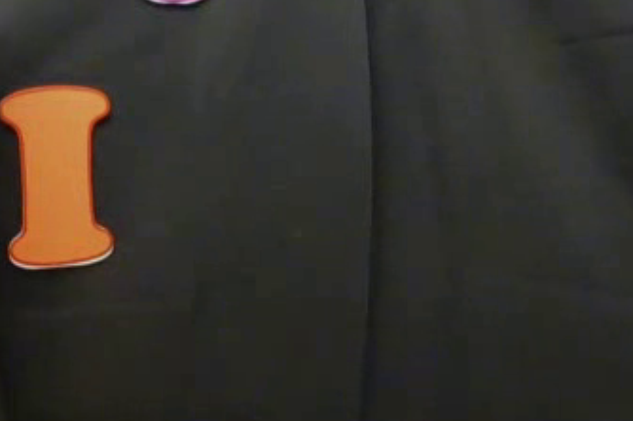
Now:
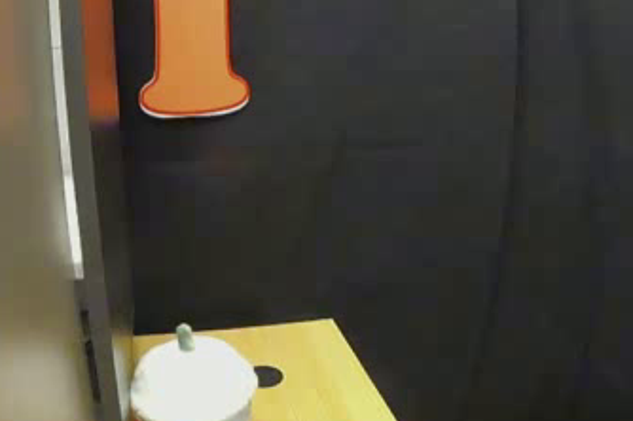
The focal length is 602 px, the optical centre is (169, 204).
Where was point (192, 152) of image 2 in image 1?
[59, 300]
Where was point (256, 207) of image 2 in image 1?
[123, 346]
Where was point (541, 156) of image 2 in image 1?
[400, 281]
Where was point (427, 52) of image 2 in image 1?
[284, 190]
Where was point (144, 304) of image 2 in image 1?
out of view
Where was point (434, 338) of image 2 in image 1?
out of view
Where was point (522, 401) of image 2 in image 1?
out of view
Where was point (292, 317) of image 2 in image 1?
out of view
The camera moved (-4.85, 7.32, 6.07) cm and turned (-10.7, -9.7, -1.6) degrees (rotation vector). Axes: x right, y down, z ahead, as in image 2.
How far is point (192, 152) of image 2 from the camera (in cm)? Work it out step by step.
Same point in image 1: (59, 300)
Lens distortion: too large to triangulate
Estimated depth ≈ 88.8 cm
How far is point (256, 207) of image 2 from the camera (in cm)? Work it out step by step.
Same point in image 1: (123, 346)
Lens distortion: too large to triangulate
Estimated depth ≈ 92.2 cm
